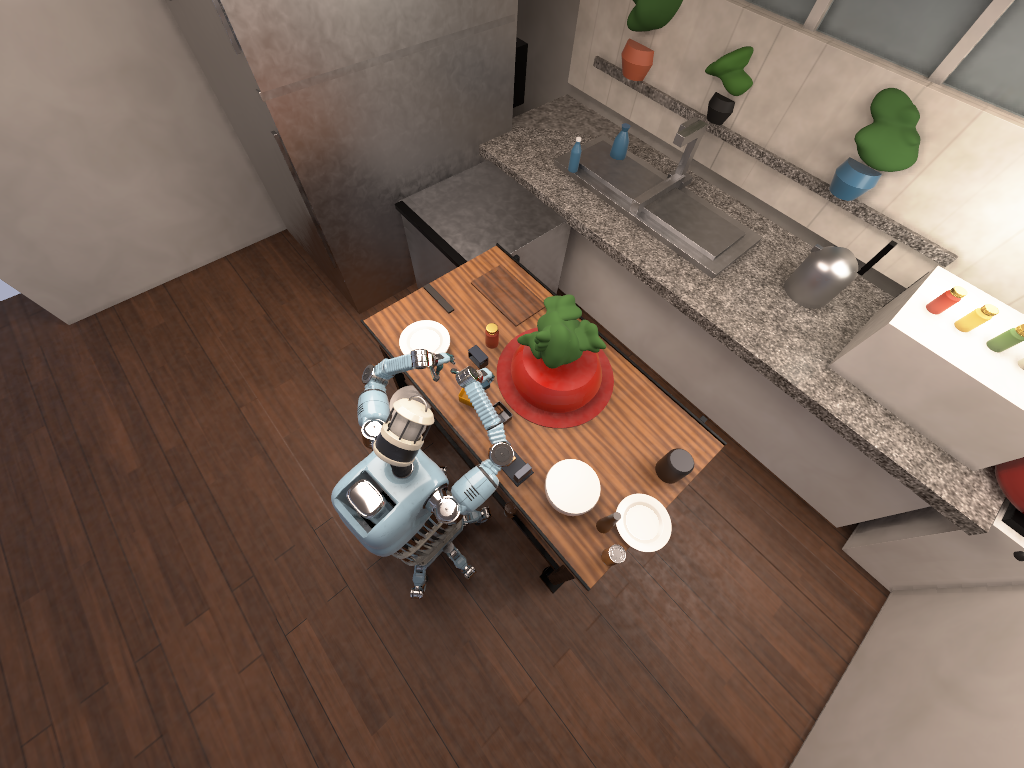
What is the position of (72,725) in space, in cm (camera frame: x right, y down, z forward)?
(-221.8, 172.3, 203.4)

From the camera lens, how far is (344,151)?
2.36 meters

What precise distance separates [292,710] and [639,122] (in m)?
4.32

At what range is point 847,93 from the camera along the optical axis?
2.08 meters

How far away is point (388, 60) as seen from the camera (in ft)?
7.15

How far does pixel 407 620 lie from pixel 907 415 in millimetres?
2848

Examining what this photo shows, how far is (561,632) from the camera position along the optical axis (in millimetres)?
2334

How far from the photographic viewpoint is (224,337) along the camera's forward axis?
10.450 feet

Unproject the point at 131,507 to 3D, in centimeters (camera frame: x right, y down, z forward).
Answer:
(-240.2, 78.0, 254.5)

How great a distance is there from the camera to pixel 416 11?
2.11 meters

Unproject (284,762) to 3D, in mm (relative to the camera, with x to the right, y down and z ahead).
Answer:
(-1133, 1884, 2007)

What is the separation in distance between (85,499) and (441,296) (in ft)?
8.62

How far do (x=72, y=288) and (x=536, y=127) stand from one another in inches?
145.99

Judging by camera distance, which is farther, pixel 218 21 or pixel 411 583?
pixel 411 583

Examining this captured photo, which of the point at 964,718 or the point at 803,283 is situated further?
the point at 803,283

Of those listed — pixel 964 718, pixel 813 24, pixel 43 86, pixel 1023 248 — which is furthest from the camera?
pixel 43 86

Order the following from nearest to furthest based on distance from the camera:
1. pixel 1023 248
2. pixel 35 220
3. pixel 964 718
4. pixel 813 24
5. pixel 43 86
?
1. pixel 964 718
2. pixel 1023 248
3. pixel 813 24
4. pixel 43 86
5. pixel 35 220

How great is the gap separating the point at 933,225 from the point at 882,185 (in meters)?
0.33

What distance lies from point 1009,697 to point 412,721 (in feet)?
8.43

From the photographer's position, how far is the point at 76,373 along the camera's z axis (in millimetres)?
2971

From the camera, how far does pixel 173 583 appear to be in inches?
92.74

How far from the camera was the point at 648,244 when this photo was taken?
8.370 feet

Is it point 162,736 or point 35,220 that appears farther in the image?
point 35,220
